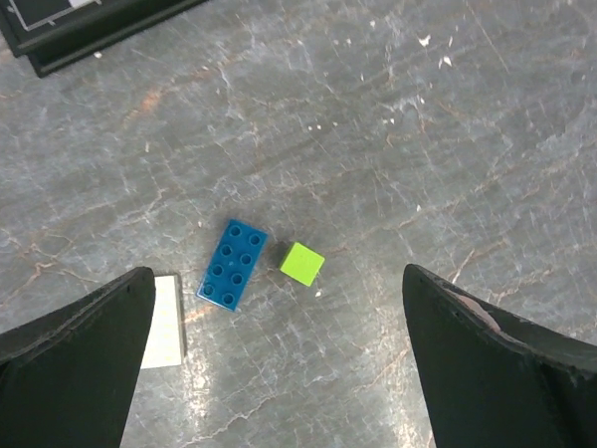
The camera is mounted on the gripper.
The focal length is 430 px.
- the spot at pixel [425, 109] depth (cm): 35.8
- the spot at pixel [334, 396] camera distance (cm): 33.3
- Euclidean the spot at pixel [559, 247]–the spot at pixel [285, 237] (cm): 22.9
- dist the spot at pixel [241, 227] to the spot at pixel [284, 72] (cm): 13.1
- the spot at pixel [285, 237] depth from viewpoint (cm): 33.7
